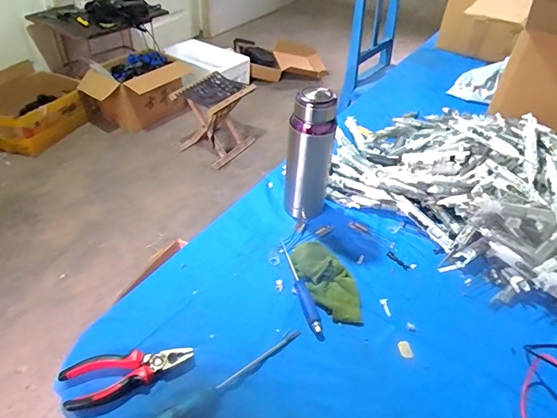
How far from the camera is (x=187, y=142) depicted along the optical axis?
2030 millimetres

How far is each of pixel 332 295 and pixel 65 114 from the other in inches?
74.33

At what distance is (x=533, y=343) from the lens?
602 millimetres

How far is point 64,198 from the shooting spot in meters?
1.69

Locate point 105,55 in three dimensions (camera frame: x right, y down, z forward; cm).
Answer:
(-97.2, -86.3, 230.0)

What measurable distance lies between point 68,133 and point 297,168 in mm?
1709

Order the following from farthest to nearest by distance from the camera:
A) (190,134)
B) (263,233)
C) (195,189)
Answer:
(190,134), (195,189), (263,233)

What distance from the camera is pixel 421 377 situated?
55.1 centimetres

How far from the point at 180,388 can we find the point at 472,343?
0.41m

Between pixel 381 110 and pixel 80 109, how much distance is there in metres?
1.57

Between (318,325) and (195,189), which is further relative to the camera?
(195,189)

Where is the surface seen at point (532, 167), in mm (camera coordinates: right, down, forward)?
(434, -72, 697)

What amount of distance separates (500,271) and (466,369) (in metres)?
0.20

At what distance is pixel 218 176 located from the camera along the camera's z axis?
1864 mm

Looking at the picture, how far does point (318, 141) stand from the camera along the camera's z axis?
0.68 meters

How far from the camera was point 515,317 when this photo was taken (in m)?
0.63

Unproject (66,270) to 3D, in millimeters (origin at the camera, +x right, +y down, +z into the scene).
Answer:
(-745, 218, 1435)

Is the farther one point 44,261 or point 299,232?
point 44,261

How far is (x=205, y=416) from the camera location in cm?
49.7

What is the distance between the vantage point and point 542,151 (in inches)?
28.72

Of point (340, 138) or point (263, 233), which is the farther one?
point (340, 138)

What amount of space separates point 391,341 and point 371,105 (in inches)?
30.60

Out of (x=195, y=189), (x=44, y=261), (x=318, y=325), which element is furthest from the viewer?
(x=195, y=189)
